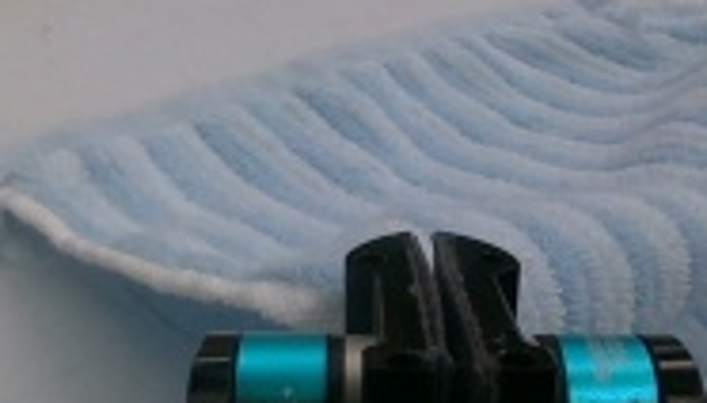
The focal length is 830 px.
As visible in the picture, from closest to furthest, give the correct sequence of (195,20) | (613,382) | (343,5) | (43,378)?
(613,382) < (43,378) < (195,20) < (343,5)

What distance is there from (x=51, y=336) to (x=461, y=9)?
217 millimetres

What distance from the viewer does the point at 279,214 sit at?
204 mm

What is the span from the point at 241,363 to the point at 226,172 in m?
0.134

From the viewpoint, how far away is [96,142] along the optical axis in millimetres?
214

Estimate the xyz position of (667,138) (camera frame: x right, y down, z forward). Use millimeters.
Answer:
(82, -16, 218)

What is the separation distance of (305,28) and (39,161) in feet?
0.393

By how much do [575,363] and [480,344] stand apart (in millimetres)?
10

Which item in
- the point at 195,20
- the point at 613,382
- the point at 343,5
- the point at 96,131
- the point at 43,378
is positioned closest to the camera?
the point at 613,382

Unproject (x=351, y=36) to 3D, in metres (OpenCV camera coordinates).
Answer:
(-0.001, -0.058, 0.297)

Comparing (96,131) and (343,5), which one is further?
(343,5)

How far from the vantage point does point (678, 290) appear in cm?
17.9

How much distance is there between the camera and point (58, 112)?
0.230 metres

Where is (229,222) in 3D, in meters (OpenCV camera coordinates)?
(-0.030, 0.005, 0.200)

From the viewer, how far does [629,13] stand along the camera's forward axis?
27.1cm

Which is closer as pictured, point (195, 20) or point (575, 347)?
point (575, 347)

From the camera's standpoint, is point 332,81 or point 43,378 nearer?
point 43,378

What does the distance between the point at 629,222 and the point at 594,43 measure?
0.099 m

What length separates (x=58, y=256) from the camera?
190 mm

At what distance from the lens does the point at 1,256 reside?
0.186 meters

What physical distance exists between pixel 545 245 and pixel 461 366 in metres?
0.090

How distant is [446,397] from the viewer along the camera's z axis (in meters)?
0.082

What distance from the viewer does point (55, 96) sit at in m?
0.235
